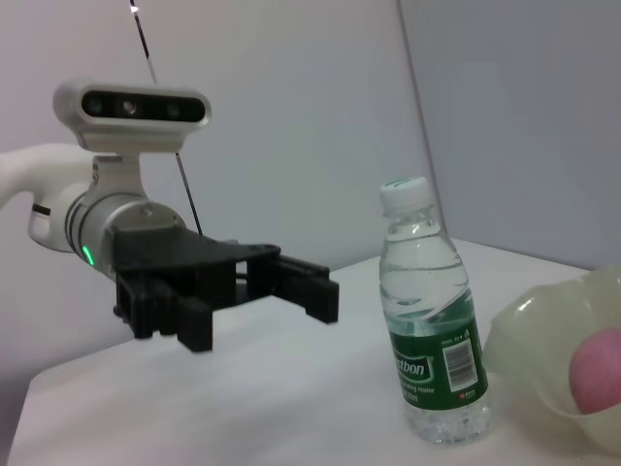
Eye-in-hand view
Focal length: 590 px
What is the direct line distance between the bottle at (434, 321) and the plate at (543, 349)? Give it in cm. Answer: 12
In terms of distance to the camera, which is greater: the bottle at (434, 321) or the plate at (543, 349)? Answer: plate
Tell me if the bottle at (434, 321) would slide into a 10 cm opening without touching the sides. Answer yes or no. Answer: yes
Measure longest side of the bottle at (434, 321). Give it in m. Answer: 0.18
